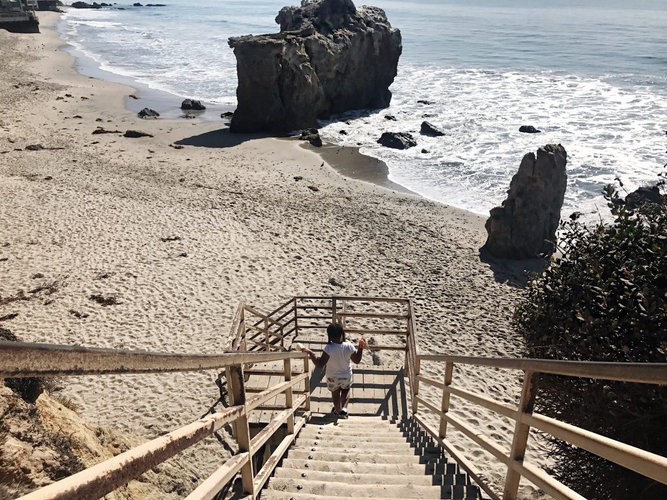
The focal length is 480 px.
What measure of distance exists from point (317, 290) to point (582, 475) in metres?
8.57

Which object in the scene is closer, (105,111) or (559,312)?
(559,312)

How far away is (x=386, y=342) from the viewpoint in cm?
1066

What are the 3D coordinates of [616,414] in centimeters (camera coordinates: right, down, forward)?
(212, 123, 359)

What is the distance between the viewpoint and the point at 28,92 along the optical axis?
3145 centimetres

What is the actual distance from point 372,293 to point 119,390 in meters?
6.50

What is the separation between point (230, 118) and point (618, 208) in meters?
28.6

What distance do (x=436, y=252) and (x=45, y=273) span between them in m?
10.9

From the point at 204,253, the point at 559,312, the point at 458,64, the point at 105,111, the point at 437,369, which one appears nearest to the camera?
the point at 559,312

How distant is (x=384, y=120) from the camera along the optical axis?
3209 centimetres

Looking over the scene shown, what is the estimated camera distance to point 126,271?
12367 mm

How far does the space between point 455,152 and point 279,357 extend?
2364 cm

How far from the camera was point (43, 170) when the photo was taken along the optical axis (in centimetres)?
1870

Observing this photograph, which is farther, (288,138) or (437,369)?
(288,138)

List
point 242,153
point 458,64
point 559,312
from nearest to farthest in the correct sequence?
point 559,312
point 242,153
point 458,64

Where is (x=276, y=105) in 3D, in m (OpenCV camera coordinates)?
(-3.31, -8.41, 27.86)

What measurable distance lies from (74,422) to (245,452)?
122 inches

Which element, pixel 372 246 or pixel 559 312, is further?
pixel 372 246

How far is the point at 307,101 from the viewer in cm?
2898

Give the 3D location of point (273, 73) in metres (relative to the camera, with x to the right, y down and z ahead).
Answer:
(-3.38, -9.92, 26.94)

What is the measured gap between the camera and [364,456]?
15.6 feet

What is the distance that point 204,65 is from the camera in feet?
162

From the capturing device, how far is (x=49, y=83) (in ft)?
113
